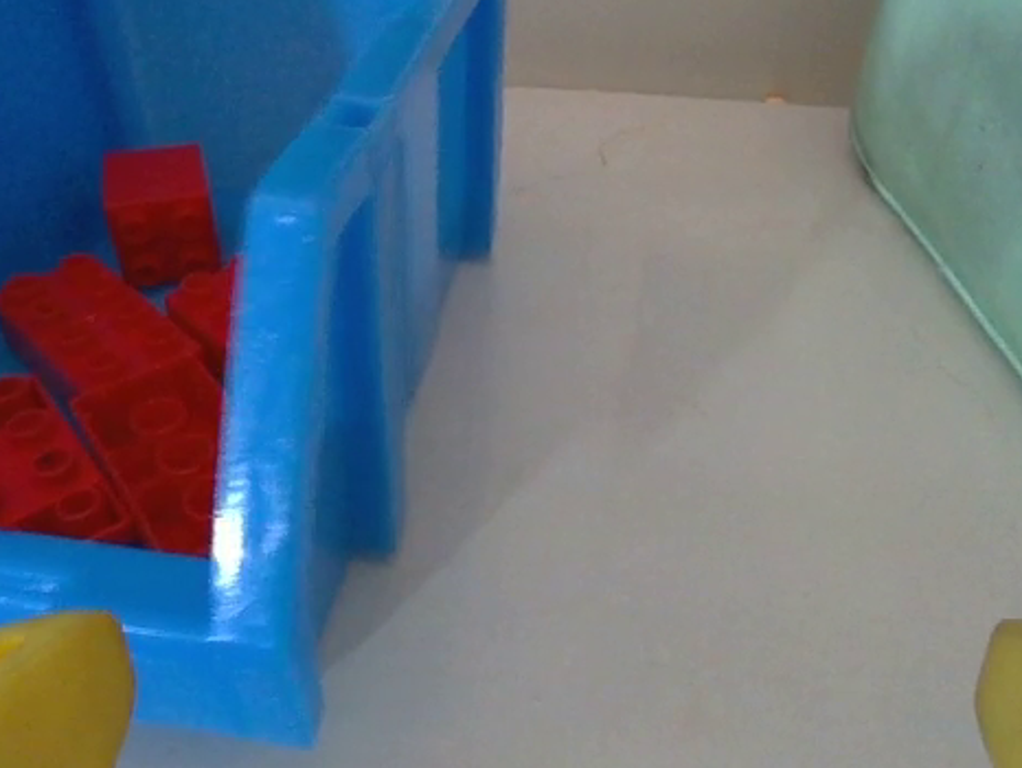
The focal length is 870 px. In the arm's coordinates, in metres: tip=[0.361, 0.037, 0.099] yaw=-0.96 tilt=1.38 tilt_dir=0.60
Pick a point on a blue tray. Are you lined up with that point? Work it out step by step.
Blue tray: pixel (51, 20)
Going straight down, the gripper lands: below the picture
Gap right in the picture ≈ -0.158 m
Gap up in the picture ≈ 0.218 m
Picture right, in the arm's axes = (cos(yaw), sin(yaw)) = (cos(-0.96), sin(-0.96)) = (0.574, -0.819)
Picture up, in the arm's axes = (-sin(yaw), cos(yaw)) = (0.819, 0.574)
Move = gap right · picture right + gap up · picture up = -0.158 · (0.574, -0.819) + 0.218 · (0.819, 0.574) = (0.088, 0.255) m
Goal = tip + move = (0.361, 0.037) + (0.088, 0.255) = (0.449, 0.292) m
Distance to move = √(0.088² + 0.255²) = 0.270 m
Lined up (within 0.02 m)? 0.270 ≥ 0.02, so no
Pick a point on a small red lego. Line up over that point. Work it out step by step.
Small red lego: pixel (148, 426)
Going straight down, the gripper lands: below the picture
Gap right in the picture ≈ -0.096 m
Gap up in the picture ≈ 0.099 m
Picture right, in the arm's axes = (cos(yaw), sin(yaw)) = (cos(-0.96), sin(-0.96)) = (0.574, -0.819)
Picture up, in the arm's axes = (-sin(yaw), cos(yaw)) = (0.819, 0.574)
Move = gap right · picture right + gap up · picture up = -0.096 · (0.574, -0.819) + 0.099 · (0.819, 0.574) = (0.026, 0.135) m
Goal = tip + move = (0.361, 0.037) + (0.026, 0.135) = (0.387, 0.172) m
Distance to move = √(0.026² + 0.135²) = 0.137 m
Already lined up (within 0.02 m)? 0.137 ≥ 0.02, so no
